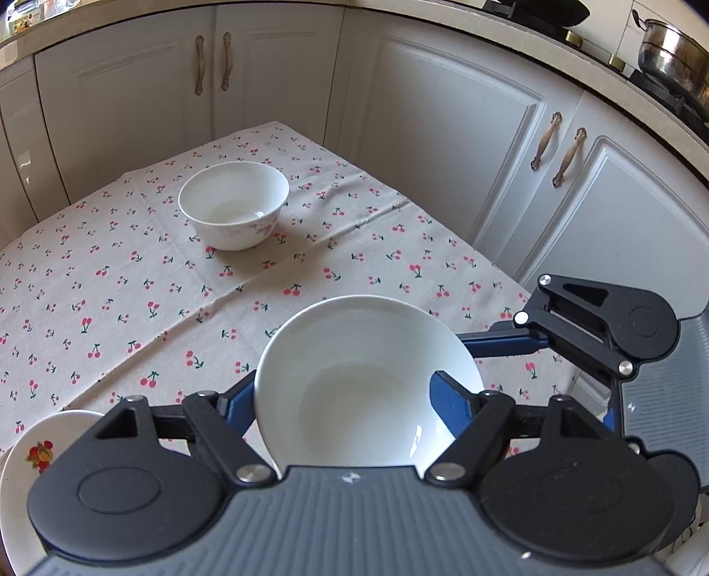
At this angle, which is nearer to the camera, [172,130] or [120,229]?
[120,229]

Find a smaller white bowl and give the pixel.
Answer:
(233, 203)

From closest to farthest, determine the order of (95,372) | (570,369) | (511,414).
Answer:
(511,414) < (95,372) < (570,369)

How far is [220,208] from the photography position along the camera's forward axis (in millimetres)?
335

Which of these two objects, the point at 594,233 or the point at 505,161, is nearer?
the point at 594,233

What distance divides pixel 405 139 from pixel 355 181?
45.2 cm

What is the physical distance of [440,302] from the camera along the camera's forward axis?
0.314 meters

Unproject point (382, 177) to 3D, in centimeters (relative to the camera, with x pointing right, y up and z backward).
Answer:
(9.1, 34.6, -89.7)

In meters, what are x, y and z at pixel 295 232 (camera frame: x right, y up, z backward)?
(-0.059, 0.070, -0.344)

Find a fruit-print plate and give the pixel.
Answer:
(27, 457)

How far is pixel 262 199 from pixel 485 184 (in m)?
0.557

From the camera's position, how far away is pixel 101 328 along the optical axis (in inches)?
9.38

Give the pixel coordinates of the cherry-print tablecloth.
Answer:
(133,274)

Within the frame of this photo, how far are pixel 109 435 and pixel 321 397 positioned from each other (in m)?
0.102

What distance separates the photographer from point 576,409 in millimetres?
78

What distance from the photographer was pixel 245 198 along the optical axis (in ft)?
1.126

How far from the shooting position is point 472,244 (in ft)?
2.632

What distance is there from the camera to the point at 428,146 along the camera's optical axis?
740mm

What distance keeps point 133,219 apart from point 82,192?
0.374 metres

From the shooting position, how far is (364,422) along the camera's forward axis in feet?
0.506
